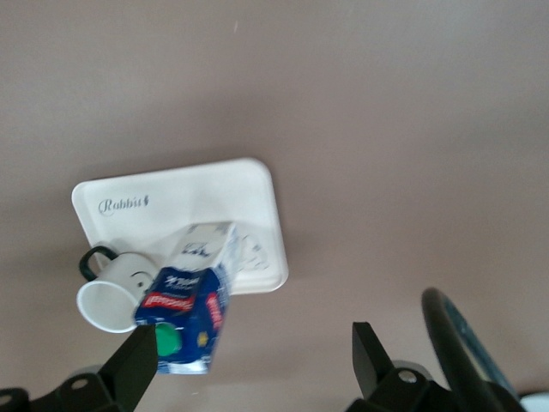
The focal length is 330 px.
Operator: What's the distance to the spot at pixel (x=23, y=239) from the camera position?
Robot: about 55.7 centimeters
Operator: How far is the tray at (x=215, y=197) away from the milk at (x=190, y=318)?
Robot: about 20.6 centimeters
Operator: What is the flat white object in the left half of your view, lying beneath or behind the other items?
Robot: A white tray
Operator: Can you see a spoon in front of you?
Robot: No, there is no spoon in view.
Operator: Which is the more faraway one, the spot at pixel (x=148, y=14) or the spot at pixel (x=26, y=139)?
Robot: the spot at pixel (x=26, y=139)
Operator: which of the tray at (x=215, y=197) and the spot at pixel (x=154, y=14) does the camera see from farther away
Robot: the tray at (x=215, y=197)
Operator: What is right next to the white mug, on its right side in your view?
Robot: A blue and white carton
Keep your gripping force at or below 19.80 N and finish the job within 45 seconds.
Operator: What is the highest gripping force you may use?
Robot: 19.80 N
